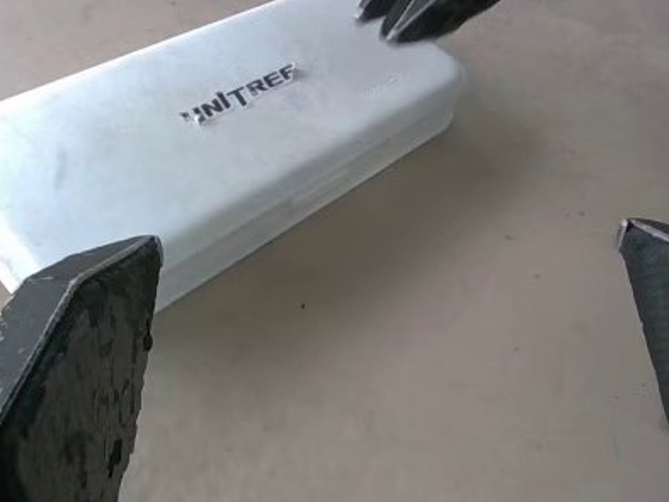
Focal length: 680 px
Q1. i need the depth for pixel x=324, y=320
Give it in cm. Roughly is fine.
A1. 22 cm

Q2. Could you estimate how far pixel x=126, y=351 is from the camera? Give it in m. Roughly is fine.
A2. 0.09 m

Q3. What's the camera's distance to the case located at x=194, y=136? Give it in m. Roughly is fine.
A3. 0.23 m

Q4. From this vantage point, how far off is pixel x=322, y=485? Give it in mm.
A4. 187 mm

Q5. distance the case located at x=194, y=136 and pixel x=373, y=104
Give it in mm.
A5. 68 mm

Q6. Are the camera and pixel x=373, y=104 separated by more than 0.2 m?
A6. Yes

